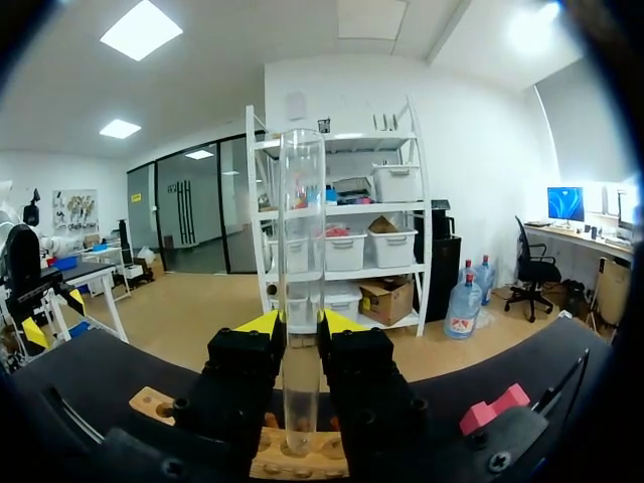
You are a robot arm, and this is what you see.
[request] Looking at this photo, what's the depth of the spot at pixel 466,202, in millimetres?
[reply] 1593 mm
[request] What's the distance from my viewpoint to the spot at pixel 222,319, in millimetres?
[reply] 1886 mm
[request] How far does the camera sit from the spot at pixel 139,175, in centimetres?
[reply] 349.7 cm
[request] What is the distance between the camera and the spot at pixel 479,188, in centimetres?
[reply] 153.5 cm
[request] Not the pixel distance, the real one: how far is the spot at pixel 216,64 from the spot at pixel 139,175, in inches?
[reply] 134.0 in
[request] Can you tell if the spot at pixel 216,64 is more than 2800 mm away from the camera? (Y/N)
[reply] N
